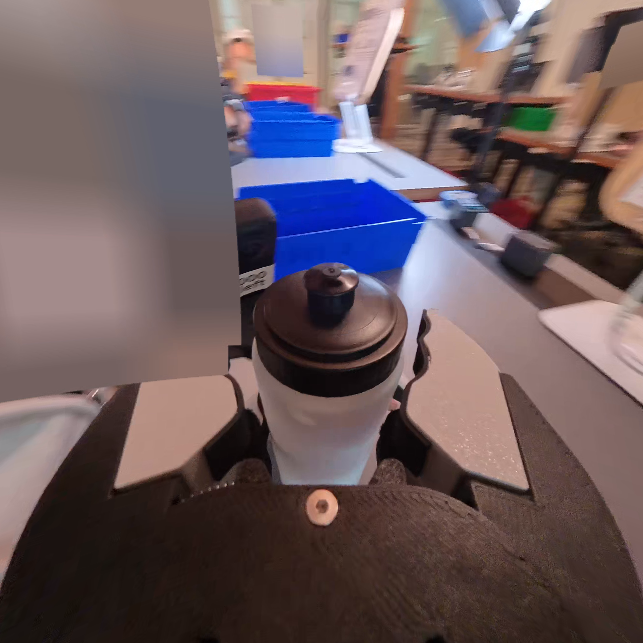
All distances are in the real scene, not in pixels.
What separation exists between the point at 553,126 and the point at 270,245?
2.504 metres

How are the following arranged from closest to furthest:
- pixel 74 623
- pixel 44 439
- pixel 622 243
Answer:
pixel 74 623
pixel 44 439
pixel 622 243

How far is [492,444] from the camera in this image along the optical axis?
0.215 ft

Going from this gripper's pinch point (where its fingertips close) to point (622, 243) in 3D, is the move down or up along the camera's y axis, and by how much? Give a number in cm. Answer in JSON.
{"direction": "up", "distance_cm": 53.0}

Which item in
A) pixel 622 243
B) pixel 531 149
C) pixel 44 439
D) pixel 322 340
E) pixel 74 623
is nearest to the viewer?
pixel 74 623

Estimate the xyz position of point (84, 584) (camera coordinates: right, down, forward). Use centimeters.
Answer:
(-3.8, 4.2, 4.3)

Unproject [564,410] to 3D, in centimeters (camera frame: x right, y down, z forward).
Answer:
(28.0, 10.3, 31.1)

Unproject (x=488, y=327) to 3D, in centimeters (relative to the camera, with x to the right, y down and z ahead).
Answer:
(25.1, 0.9, 40.5)

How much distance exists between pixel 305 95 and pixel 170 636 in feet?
6.759

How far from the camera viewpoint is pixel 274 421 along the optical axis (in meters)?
0.131

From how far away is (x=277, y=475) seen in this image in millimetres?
226

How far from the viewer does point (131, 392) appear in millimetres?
78

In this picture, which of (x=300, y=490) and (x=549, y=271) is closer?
(x=300, y=490)

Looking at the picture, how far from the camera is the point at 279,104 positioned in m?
1.181

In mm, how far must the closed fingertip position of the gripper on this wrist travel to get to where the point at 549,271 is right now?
594

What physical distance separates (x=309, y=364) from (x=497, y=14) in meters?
0.872

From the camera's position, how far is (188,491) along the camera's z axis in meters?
0.062

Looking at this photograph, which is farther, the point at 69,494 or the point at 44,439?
the point at 44,439

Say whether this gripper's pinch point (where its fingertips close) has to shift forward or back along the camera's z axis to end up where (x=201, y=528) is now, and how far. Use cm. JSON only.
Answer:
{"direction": "back", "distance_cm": 9.8}

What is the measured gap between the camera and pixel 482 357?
3.69 inches

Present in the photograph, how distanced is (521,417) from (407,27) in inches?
236.59

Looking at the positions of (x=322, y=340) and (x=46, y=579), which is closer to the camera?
(x=46, y=579)

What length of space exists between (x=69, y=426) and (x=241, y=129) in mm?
869

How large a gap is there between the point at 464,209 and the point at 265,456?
2.165 feet

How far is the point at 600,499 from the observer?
57 millimetres

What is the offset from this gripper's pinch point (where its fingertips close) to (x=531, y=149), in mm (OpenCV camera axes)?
(1355, -1103, 1595)

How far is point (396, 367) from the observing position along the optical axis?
11.7cm
